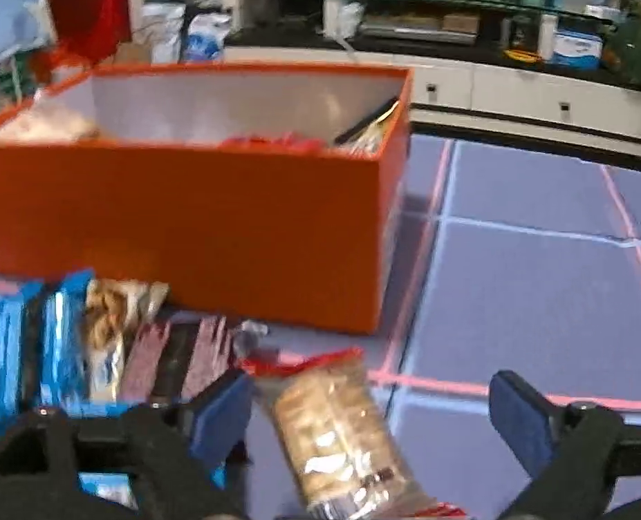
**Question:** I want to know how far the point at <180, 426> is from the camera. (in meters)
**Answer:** 0.092

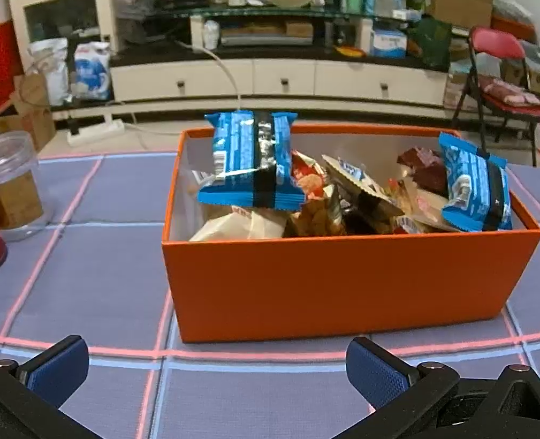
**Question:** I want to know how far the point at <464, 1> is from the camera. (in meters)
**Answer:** 1.399

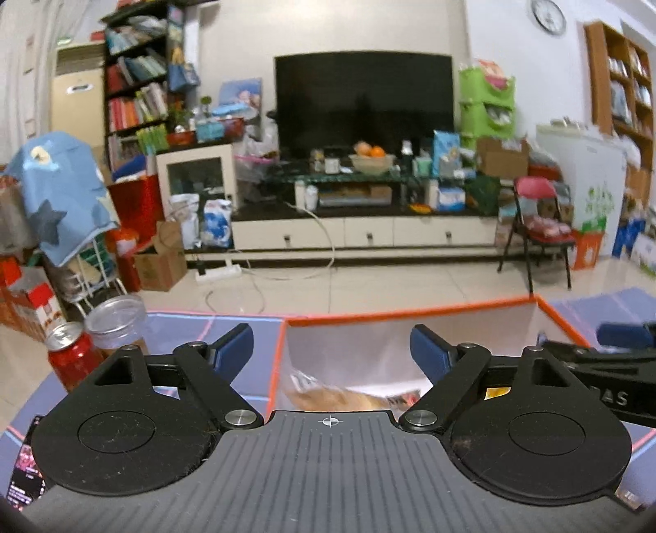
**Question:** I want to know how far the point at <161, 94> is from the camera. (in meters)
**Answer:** 1.501

